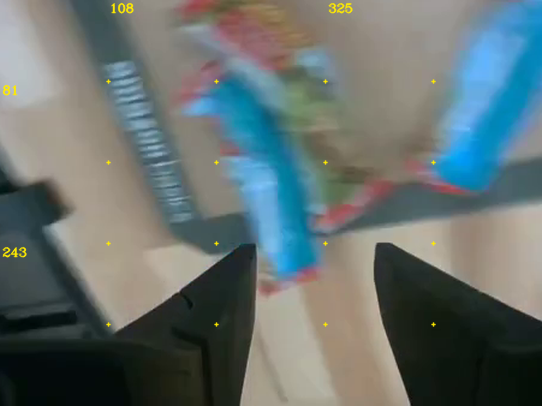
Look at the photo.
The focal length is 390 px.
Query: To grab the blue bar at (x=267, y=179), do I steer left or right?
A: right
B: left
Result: B
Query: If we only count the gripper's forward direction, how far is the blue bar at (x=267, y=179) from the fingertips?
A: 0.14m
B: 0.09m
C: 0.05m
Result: B
